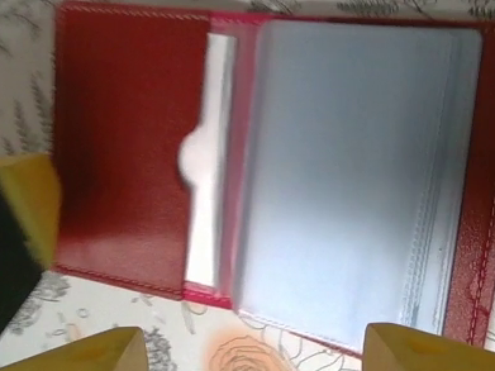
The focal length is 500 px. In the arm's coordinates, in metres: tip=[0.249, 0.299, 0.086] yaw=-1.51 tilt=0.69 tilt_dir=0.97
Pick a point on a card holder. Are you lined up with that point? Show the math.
Card holder: pixel (119, 147)
Going straight down, the gripper lands at: (376, 265)
Gap right in the picture ≈ -0.092 m
Gap up in the picture ≈ 0.038 m
Picture right, in the arm's axes = (cos(yaw), sin(yaw)) = (cos(-1.51), sin(-1.51)) = (0.061, -0.998)
Picture up, in the arm's axes = (-sin(yaw), cos(yaw)) = (0.998, 0.061)
Move = gap right × picture right + gap up × picture up = -0.092 × (0.061, -0.998) + 0.038 × (0.998, 0.061) = (0.032, 0.094) m
Goal = tip + move = (0.249, 0.299) + (0.032, 0.094) = (0.281, 0.393) m
Length of the move = √(0.032² + 0.094²) = 0.099 m
Lined up (within 0.02 m)? 0.099 ≥ 0.02, so no
